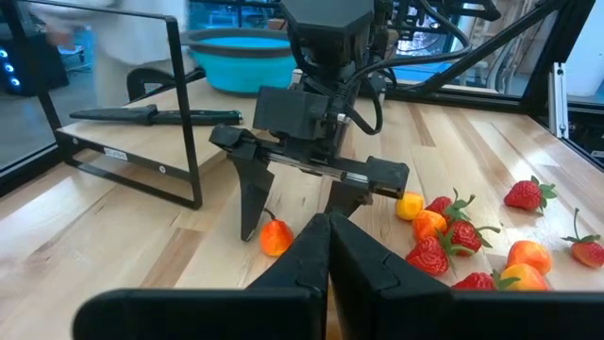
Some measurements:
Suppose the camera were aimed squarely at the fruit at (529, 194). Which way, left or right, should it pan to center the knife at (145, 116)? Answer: left
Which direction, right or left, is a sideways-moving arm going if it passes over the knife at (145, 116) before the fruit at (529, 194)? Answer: right
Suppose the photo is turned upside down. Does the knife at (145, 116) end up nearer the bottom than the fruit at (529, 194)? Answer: yes
